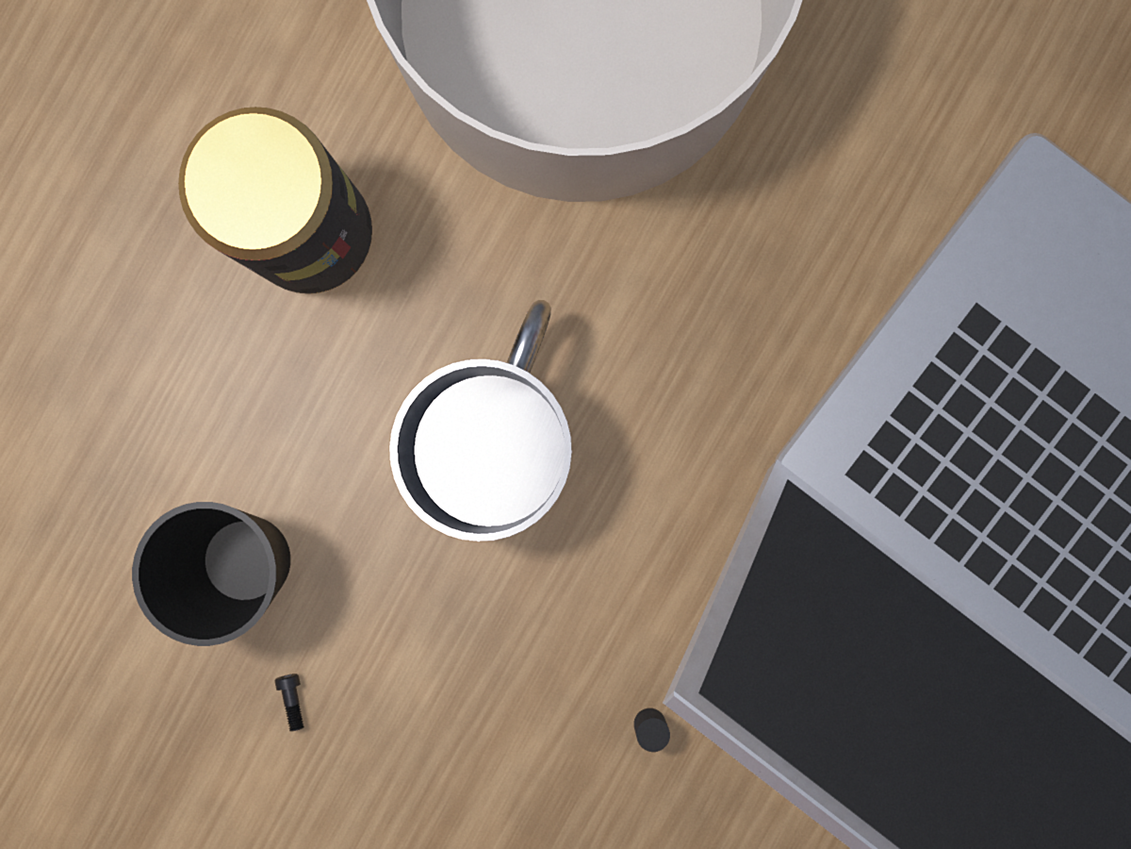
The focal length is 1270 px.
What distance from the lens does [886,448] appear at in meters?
0.649

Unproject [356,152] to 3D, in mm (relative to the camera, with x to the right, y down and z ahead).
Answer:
(-109, -142, 666)

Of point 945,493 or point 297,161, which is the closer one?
point 297,161

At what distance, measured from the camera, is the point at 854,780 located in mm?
499

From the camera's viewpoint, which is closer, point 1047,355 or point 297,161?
point 297,161

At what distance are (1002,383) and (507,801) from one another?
33.2 centimetres

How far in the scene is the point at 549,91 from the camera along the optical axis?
662 mm

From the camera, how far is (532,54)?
663 mm

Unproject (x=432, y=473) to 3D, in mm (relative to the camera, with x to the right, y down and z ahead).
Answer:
(-69, 25, 657)

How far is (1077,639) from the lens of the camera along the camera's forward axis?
0.646 metres

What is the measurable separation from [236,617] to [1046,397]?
421mm

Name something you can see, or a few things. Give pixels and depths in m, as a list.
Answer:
- can (274, 200): 0.542 m
- cup (208, 572): 0.656 m

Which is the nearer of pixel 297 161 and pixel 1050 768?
pixel 297 161

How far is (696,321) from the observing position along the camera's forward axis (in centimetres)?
66.3

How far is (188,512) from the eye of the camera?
59.0cm

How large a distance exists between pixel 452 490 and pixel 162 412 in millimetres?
157

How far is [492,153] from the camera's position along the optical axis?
1.933ft

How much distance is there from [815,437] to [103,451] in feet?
1.208
